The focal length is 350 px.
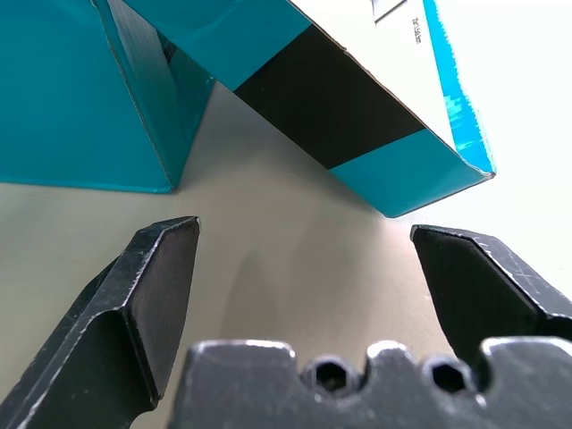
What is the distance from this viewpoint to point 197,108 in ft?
0.511

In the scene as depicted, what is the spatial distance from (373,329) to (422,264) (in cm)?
3.0

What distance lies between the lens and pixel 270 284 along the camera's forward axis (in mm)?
122

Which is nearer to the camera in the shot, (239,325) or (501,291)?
(501,291)

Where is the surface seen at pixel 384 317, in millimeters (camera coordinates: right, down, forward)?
(33, 35, 116)

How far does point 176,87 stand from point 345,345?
10.8 centimetres

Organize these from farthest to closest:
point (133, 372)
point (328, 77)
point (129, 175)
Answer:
point (129, 175)
point (328, 77)
point (133, 372)

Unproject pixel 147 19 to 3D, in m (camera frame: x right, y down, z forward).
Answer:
(-0.033, -0.046, 0.084)

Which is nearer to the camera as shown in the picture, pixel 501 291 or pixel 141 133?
pixel 501 291

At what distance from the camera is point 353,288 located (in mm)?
123

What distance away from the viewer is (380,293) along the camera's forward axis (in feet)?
0.399

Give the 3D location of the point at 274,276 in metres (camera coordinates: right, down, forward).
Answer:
(-0.003, 0.023, 0.124)

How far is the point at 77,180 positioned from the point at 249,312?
0.086 m

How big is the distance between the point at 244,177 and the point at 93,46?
73 mm

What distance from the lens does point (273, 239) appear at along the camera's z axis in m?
0.133

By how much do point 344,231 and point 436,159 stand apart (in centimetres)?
4.4

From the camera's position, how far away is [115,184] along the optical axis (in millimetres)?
139

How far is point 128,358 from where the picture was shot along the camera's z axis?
62 millimetres

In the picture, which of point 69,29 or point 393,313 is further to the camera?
point 393,313

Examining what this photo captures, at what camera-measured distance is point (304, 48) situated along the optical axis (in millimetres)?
87

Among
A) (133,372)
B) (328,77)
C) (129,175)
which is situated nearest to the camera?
(133,372)

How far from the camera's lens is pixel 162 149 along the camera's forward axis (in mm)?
121

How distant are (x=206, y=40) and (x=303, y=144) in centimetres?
4.2
